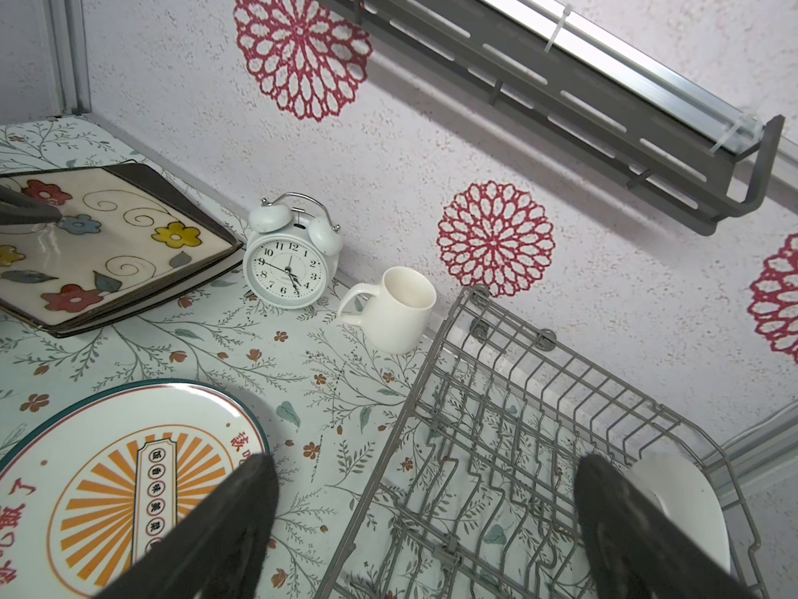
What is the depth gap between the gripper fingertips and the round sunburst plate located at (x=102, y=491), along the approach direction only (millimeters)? Approx. 108 millimeters
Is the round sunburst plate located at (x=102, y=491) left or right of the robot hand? Left
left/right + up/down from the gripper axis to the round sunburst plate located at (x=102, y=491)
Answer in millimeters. Left by 246 millimeters / down by 170 millimeters
